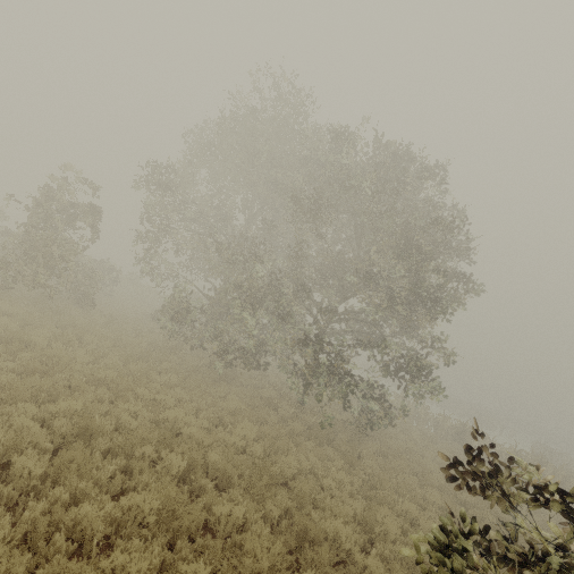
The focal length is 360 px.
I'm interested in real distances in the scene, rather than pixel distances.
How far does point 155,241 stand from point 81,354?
8842mm

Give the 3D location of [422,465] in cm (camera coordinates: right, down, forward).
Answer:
(548, 724, 1503)

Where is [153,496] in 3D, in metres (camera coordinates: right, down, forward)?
(-2.17, 3.39, 5.84)

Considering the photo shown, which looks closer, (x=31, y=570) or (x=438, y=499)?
(x=31, y=570)

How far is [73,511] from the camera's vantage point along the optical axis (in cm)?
512

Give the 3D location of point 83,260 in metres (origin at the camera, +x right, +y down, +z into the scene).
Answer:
(-14.03, -1.84, 24.42)

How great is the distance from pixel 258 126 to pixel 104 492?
643 inches

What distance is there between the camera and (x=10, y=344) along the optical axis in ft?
35.0

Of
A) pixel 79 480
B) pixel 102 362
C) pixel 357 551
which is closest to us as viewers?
pixel 79 480

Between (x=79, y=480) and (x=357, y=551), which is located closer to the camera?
(x=79, y=480)

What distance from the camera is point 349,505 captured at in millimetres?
9184

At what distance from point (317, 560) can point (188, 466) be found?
10.5 ft

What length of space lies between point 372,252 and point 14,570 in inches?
473

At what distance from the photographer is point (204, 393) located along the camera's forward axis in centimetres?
1260

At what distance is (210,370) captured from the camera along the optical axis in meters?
17.1

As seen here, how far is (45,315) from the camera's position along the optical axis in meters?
15.0

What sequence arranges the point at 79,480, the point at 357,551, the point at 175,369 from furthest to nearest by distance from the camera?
the point at 175,369 → the point at 357,551 → the point at 79,480

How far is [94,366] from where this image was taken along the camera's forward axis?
11.1 m

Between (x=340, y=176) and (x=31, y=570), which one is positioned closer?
(x=31, y=570)

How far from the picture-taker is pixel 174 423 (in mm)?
9699

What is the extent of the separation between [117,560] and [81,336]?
1171cm

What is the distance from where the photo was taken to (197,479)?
7.67m

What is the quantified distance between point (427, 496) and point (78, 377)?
36.2 feet
